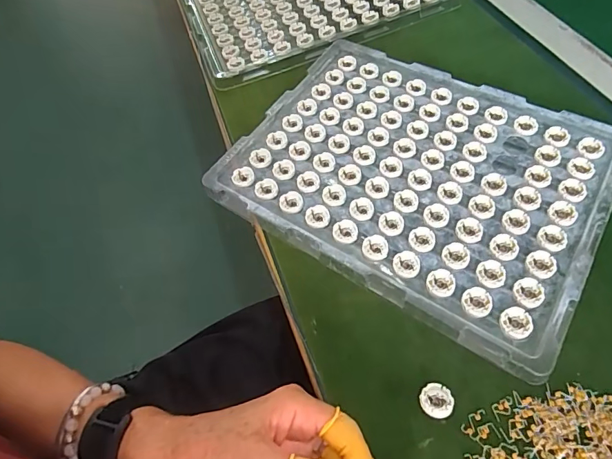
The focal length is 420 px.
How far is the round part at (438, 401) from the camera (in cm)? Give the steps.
Opposite edges: (437, 382), (437, 420)
Physical size ≈ 2.7 cm
Apparent size = 420 - 382 = 38 px
Distance = focal length × physical size / apparent size = 420 × 2.7 / 38 = 29.8 cm
